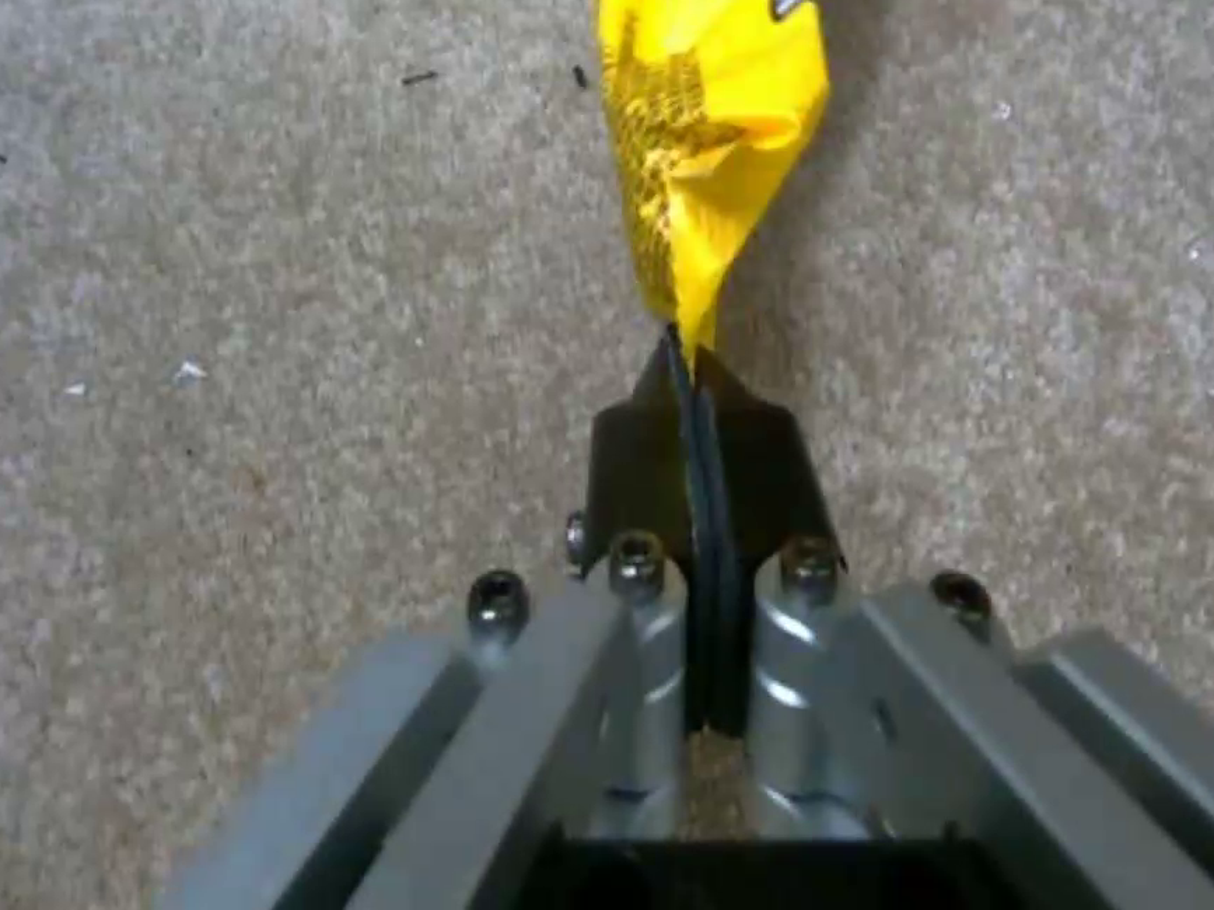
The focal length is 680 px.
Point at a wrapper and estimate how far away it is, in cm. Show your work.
Location: (702, 84)
Edges: (609, 130), (815, 130)
Apparent span = 815 - 609 = 206 px
Physical span ~ 3.9 cm
Distance from the camera = focal length * physical span / apparent span = 680 * 3.9 / 206 = 12.9 cm
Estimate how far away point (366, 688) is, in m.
0.072
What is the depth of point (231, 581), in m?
0.126
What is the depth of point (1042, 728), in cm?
6.4
